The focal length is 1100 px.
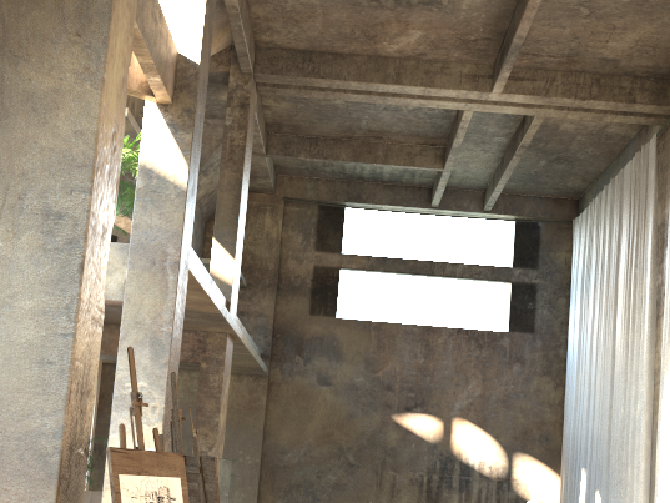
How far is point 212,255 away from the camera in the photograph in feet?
66.9

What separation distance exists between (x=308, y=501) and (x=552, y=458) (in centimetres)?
659

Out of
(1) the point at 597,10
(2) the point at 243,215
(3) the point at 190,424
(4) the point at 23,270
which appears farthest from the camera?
(3) the point at 190,424

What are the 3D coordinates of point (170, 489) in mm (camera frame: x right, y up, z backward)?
(-931, -1347, -6116)

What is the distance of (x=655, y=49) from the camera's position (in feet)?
64.7

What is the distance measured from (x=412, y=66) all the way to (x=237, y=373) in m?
11.2

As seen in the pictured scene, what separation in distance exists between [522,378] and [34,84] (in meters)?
24.5

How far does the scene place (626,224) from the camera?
77.7 feet

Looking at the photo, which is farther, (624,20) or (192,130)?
(624,20)

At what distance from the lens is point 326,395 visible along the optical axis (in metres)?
29.3

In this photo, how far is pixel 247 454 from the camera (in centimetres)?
2866

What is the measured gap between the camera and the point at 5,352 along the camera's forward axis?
231 inches

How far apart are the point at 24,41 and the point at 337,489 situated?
23875 mm

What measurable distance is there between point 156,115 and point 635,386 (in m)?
12.3

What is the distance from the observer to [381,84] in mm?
21046

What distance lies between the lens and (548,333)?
1166 inches

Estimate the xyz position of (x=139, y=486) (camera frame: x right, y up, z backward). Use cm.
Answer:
(-106, -127, -586)

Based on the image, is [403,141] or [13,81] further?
[403,141]

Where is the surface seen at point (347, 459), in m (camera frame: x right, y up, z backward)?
(0.33, -5.57, -28.95)

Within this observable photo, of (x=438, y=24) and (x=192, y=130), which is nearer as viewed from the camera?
(x=192, y=130)

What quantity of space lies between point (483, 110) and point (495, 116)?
204 centimetres

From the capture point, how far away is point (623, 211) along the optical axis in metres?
24.2

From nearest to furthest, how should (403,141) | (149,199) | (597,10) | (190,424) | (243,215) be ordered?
(149,199), (597,10), (243,215), (403,141), (190,424)
